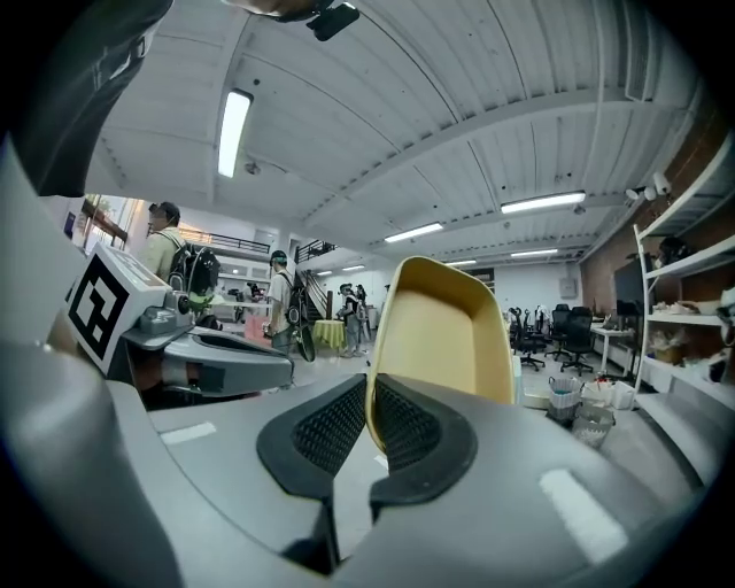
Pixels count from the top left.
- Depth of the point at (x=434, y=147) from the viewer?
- 1.41m
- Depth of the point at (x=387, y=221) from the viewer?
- 3.58m
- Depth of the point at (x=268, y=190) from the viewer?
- 2.49m
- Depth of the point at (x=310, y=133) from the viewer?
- 1.49m
